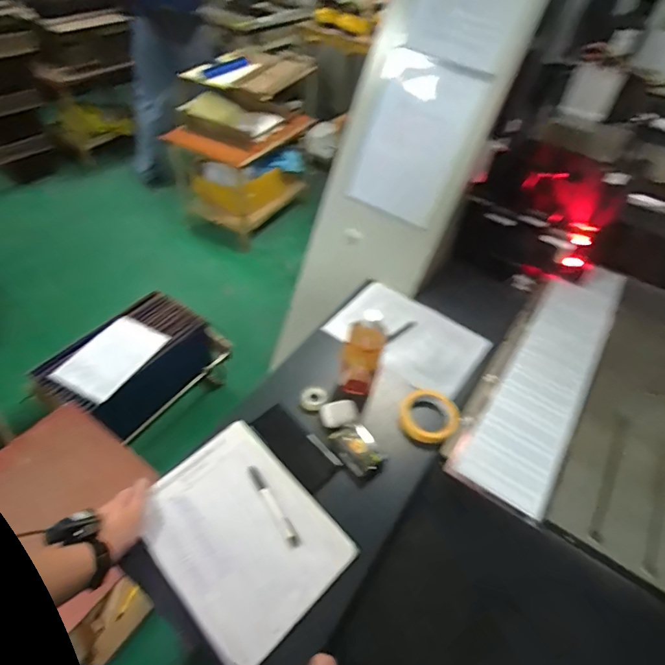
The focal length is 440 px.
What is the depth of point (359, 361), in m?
0.726
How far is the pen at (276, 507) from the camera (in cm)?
66.4
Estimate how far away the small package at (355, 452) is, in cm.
73.1
